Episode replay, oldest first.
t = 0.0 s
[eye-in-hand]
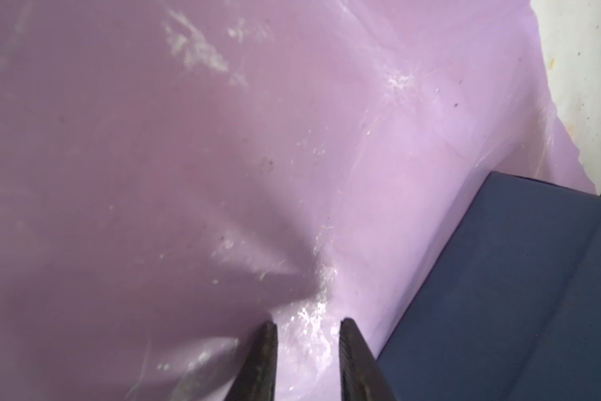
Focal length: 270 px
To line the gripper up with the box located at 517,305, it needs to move 9.0 centimeters right.
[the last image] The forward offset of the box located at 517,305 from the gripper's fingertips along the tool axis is 1.9 centimeters.
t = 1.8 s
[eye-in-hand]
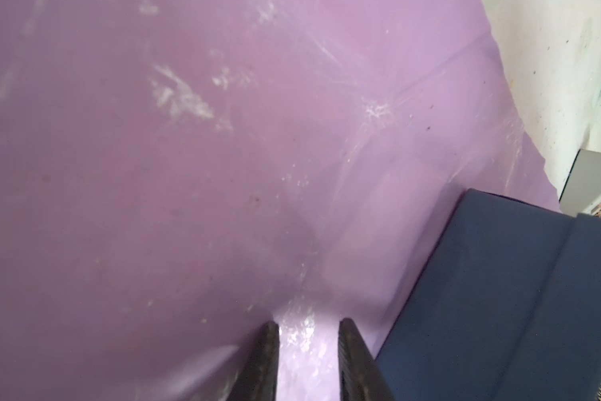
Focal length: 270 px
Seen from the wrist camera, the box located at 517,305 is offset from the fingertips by 9.1 centimeters right.
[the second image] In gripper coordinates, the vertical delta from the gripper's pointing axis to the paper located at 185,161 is 6.3 centimeters up.
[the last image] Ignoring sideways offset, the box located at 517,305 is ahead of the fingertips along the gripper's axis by 2.0 centimeters.
